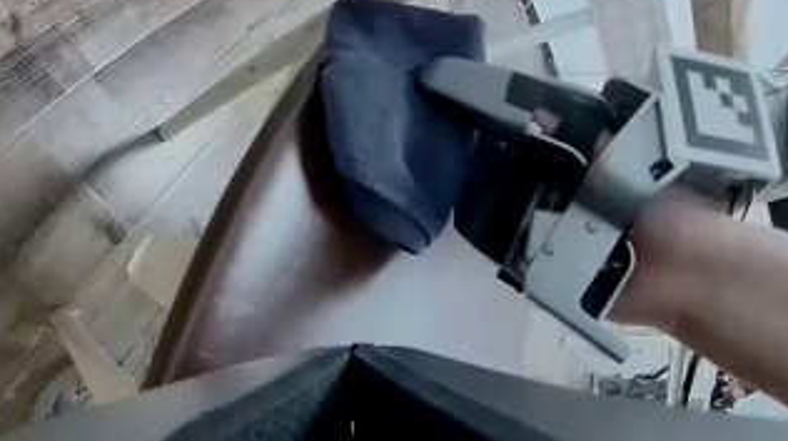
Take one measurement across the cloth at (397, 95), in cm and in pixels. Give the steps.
True size: about 14.0 cm
Endpoints: (382, 237), (407, 6)
Size in pixels = sqrt((407 - 382)^2 + (237 - 6)^2) = 232 px
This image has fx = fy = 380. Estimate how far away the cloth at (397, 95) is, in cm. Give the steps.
Distance = focal length * true size / size in pixels = 380 * 14.0 / 232 = 22.9 cm
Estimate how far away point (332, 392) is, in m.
0.092
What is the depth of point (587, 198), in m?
0.154
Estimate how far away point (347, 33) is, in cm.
22.0
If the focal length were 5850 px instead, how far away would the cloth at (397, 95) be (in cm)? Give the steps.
Distance = focal length * true size / size in pixels = 5850 * 14.0 / 232 = 353.0 cm
